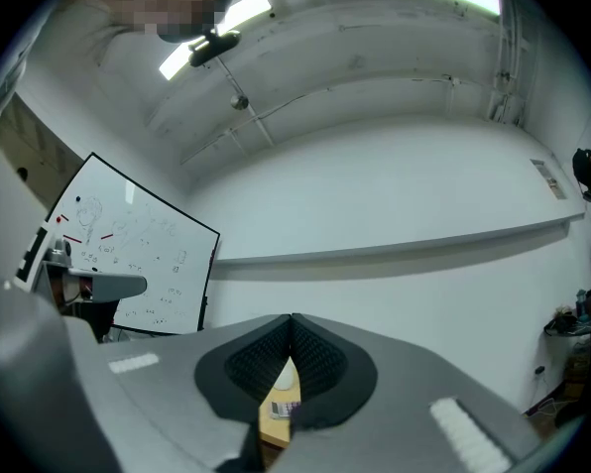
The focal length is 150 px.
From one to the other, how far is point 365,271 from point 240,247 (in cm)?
94.1

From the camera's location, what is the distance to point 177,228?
0.91 m

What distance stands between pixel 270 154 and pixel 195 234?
1.28 m

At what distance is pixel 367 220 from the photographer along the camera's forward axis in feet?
2.86

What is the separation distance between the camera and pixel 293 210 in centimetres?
112.6

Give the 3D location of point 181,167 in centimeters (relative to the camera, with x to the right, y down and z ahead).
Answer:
(-194.1, -120.8, 206.4)

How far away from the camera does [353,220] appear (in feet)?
2.97

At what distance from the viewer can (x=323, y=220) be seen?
3.241ft

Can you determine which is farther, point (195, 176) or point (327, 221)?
point (195, 176)

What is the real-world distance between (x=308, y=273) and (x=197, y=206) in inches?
70.77

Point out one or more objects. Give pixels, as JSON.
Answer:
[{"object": "calculator", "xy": [287, 409]}]

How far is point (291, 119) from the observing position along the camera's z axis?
1.48 m

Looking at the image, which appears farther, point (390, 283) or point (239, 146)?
point (239, 146)

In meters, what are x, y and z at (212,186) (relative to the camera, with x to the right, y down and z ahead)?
(-1.177, -0.715, 1.914)

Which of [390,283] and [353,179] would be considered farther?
[353,179]

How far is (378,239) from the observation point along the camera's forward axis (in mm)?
794

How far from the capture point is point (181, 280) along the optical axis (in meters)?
0.88

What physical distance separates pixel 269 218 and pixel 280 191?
0.28 meters
